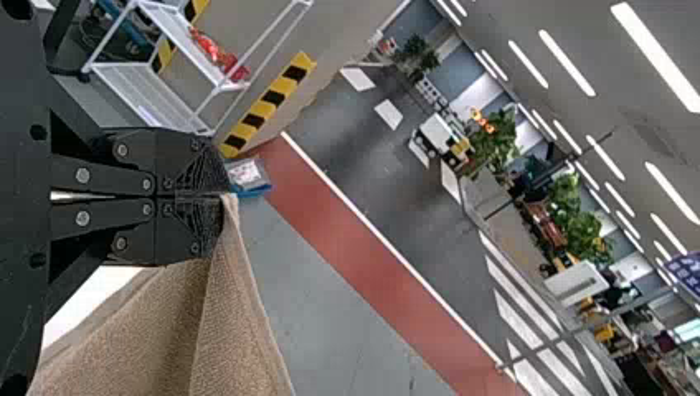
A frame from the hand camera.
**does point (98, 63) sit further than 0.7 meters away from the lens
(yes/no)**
yes

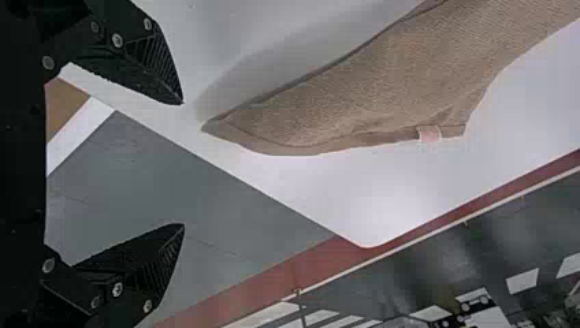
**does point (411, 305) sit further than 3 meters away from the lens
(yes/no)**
yes

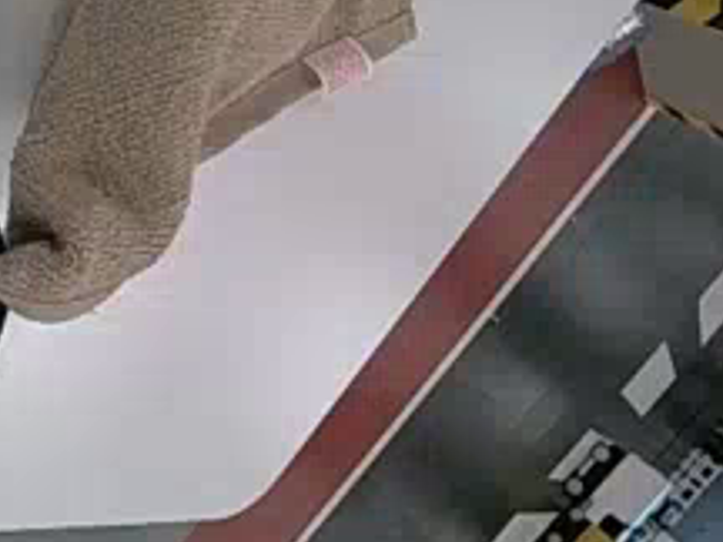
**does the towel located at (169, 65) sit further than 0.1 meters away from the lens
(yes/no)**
yes

